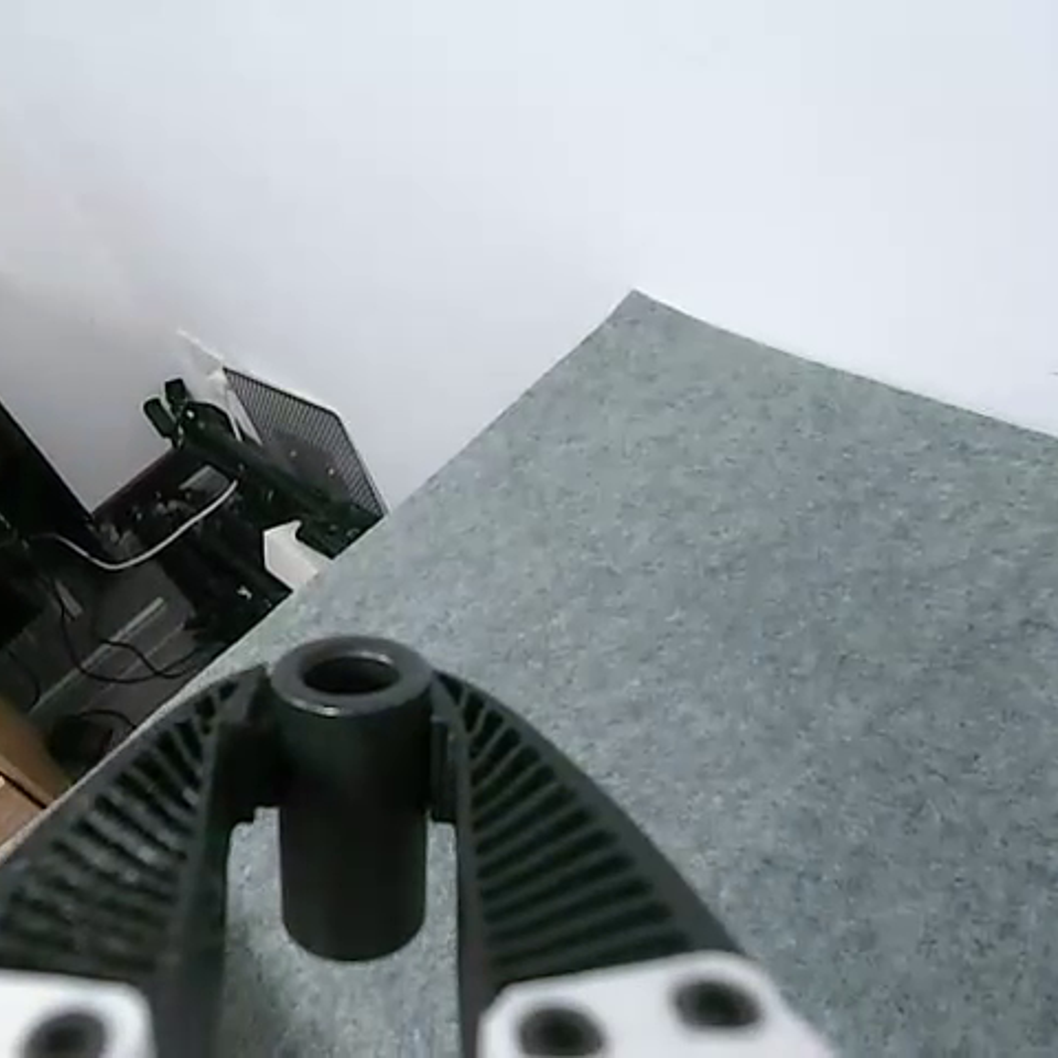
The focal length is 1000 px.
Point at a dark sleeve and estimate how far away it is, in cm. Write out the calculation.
Position in the image: (353, 827)
Edges: (355, 635), (355, 959)
Apparent size = 959 - 635 = 324 px
Real size: about 4.3 cm
Depth = focal length * real size / apparent size = 1000 * 4.3 / 324 = 13.3 cm
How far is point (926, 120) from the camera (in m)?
0.390
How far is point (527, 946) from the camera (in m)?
0.086
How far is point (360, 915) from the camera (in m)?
0.130
